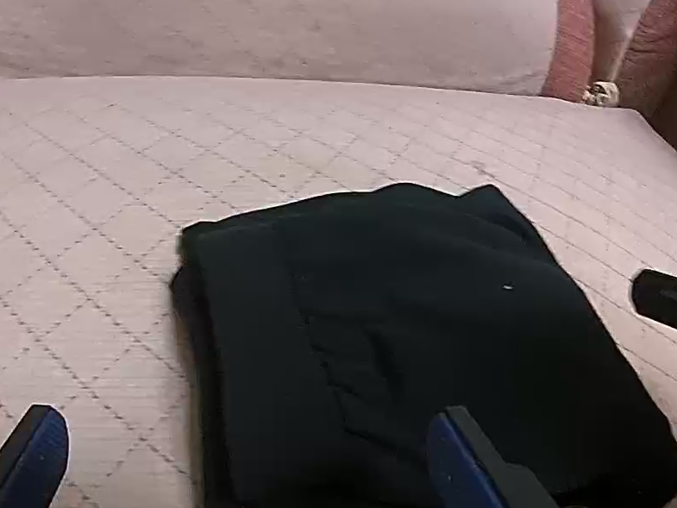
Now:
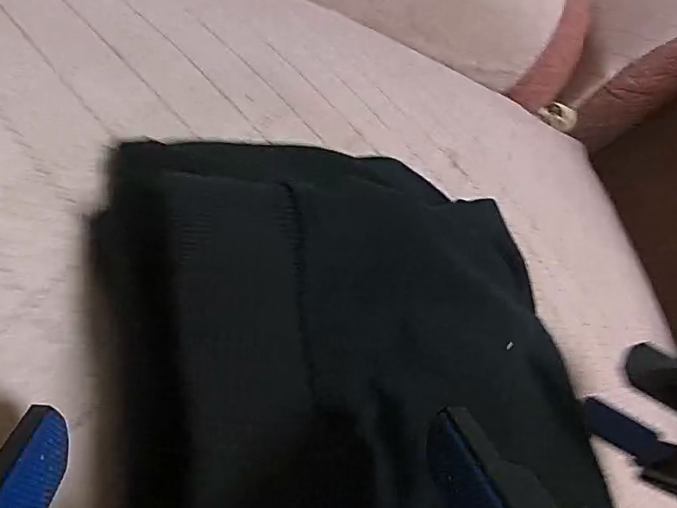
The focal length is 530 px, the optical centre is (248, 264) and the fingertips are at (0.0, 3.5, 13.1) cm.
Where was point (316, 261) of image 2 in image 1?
[304, 262]
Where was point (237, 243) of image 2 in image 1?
[247, 264]
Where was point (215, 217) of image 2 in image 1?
[225, 257]
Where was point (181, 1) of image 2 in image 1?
[218, 119]
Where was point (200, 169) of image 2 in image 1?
[219, 229]
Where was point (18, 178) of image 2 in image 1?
[119, 269]
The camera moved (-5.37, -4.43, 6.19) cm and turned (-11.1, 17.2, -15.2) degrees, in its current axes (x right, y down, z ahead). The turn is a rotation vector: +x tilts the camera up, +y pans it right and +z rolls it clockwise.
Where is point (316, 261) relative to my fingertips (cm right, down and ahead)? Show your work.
Match in image 1: (304, 262)
Lens distortion: small
Corrected for the turn = (304, 262) rotated by (11.1, -17.2, 15.2) degrees = (157, 151)
Parallax in x = 157 − 316 = -159 px
Pixels from centre = 157 − 248 = -91 px
Depth = (focal length × move right − pixels from centre × move ahead) / parallax = (530 × (-5.37) − (-91) × 6.19) / (-159) = (-2846.1 − (-563.29)) / (-159) = -2282.81 / (-159) = 14.4 cm
Right of the camera = (x − centre x) × depth / focal length = (316 − 248) × 14.4 / 530 = 1.8 cm
Down from the camera = (y − centre y) × depth / focal length = (261 − 264) × 14.4 / 530 = -0.1 cm
From the fingertips = (right, down, depth) − fingertips = (1.8, -0.1, 14.4) − (0.0, 3.5, 13.1) = (1.8, -3.6, 1.3) cm
Between the fingers? no
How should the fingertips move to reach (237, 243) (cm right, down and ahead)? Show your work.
Match in image 1: (247, 264)
Lens distortion: small
Corrected for the turn = (247, 264) rotated by (11.1, -17.2, 15.2) degrees = (97, 136)
Parallax in x = 97 − 237 = -140 px
Pixels from centre = 97 − 248 = -151 px
Depth = (focal length × move right − pixels from centre × move ahead) / parallax = (530 × (-5.37) − (-151) × 6.19) / (-140) = (-2846.1 − (-934.69)) / (-140) = -1911.41 / (-140) = 13.7 cm
Right of the camera = (x − centre x) × depth / focal length = (237 − 248) × 13.7 / 530 = -0.3 cm
Down from the camera = (y − centre y) × depth / focal length = (243 − 264) × 13.7 / 530 = -0.5 cm
From the fingertips = (right, down, depth) − fingertips = (-0.3, -0.5, 13.7) − (0.0, 3.5, 13.1) = (-0.3, -4.0, 0.6) cm
Between the fingers? no
